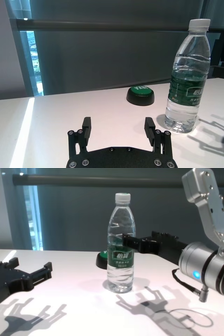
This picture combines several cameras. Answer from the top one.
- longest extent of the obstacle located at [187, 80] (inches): 9
